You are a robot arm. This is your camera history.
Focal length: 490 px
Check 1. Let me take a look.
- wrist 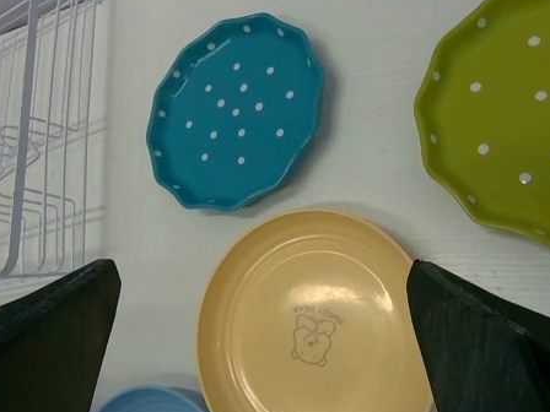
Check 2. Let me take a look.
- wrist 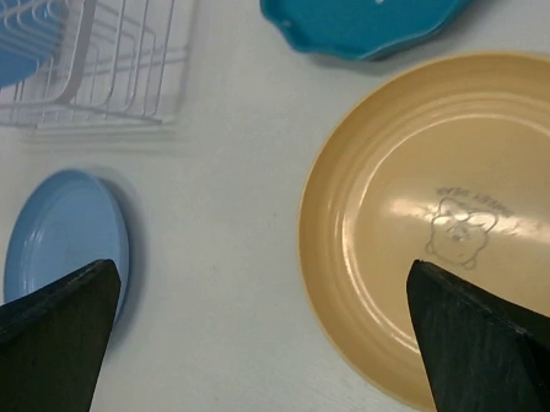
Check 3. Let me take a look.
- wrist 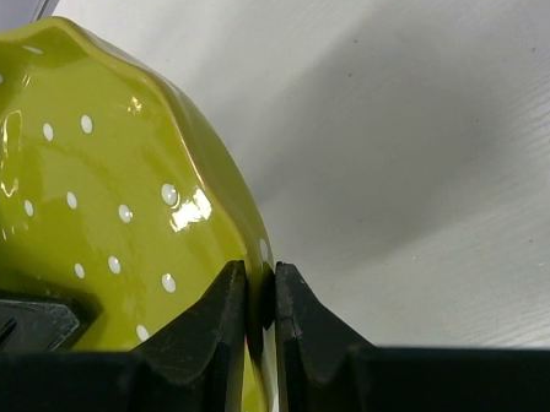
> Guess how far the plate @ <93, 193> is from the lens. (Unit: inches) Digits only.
7.5
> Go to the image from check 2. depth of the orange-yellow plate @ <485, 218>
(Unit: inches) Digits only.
10.9
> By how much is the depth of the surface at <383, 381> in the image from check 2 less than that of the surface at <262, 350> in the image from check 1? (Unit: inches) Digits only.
4.7
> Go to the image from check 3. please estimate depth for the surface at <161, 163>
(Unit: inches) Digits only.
6.4
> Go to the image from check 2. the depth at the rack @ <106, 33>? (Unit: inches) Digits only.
20.6
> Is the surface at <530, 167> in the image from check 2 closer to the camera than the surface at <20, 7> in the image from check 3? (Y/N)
Y
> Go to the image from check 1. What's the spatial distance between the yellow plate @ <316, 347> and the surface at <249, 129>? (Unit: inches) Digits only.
8.0
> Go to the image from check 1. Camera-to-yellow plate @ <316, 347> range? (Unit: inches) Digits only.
14.8
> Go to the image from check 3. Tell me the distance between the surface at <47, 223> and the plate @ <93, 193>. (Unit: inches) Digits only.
1.6
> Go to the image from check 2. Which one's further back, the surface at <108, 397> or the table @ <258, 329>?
surface at <108, 397>
